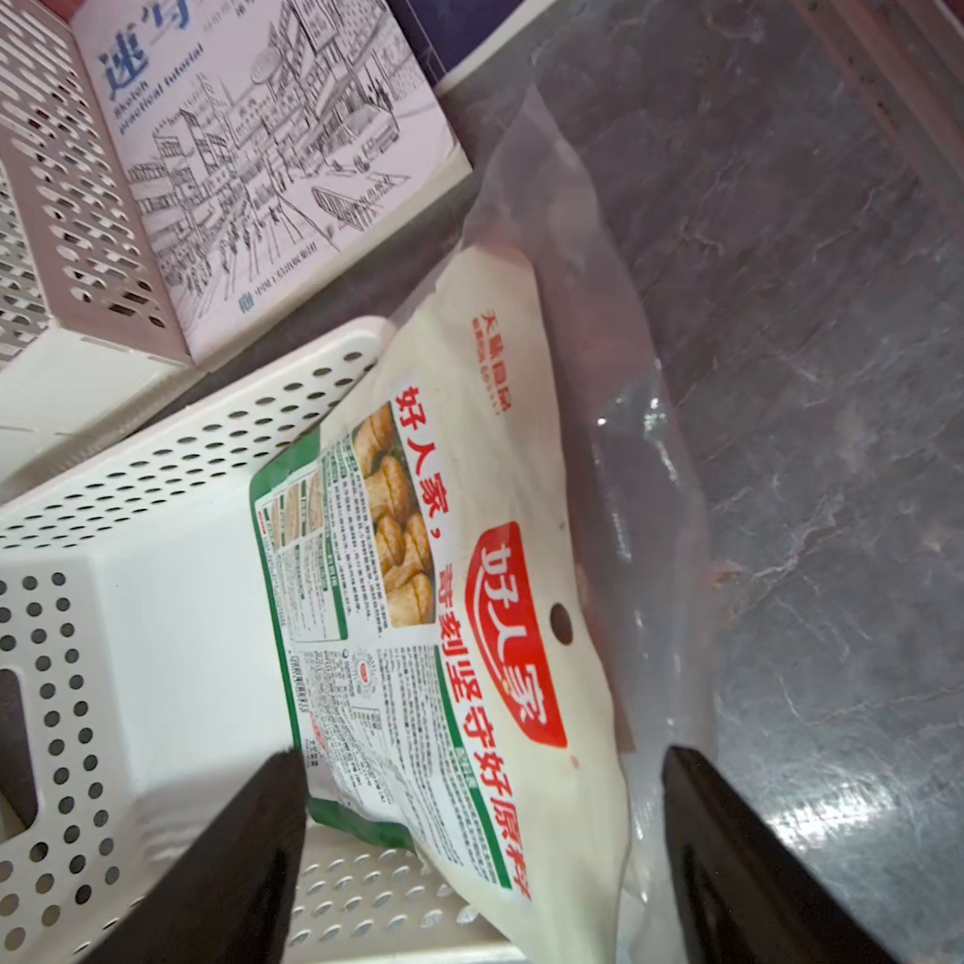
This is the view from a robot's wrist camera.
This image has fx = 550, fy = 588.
**Question:** Looking at the image, does the white file organizer at (100, 587) sit to the right of the end effector?
A) No B) Yes
**Answer:** A

**Question:** 40 cm forward along the gripper axis — would that still leave it short of the white file organizer at (100, 587)?
A) Yes B) No
**Answer:** B

